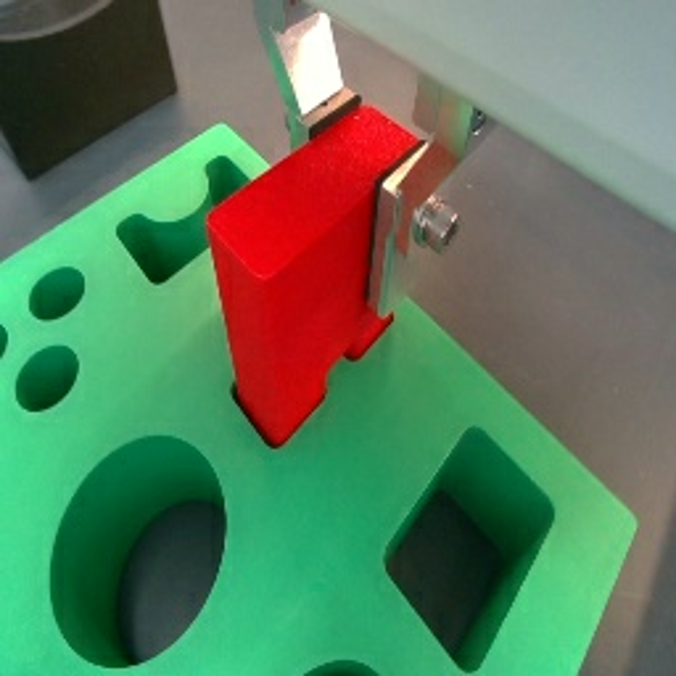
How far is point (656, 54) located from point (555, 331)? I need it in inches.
7.7 inches.

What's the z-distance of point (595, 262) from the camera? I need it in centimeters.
25.5 centimeters.

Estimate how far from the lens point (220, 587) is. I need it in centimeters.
12.2 centimeters.

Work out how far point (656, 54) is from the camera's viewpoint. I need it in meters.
0.055 meters.

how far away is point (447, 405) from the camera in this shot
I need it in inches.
6.0 inches.

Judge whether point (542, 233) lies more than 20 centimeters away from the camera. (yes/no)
Yes.

